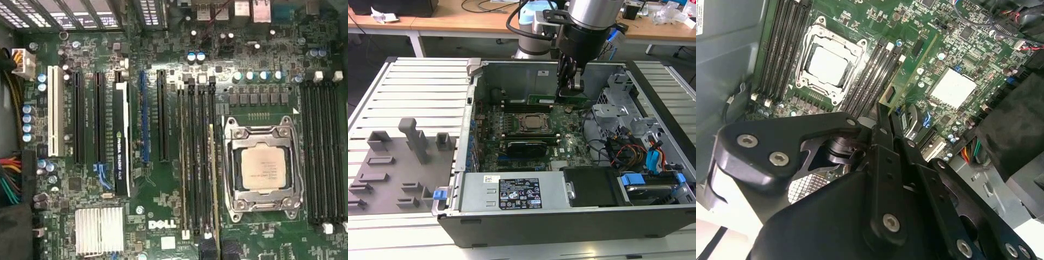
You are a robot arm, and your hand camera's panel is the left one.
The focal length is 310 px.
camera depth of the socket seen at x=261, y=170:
11.6 in
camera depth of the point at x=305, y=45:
12.3 in
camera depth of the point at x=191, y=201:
11.8 in
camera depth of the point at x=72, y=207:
12.0 in
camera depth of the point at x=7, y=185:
10.7 in
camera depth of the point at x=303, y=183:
11.8 in
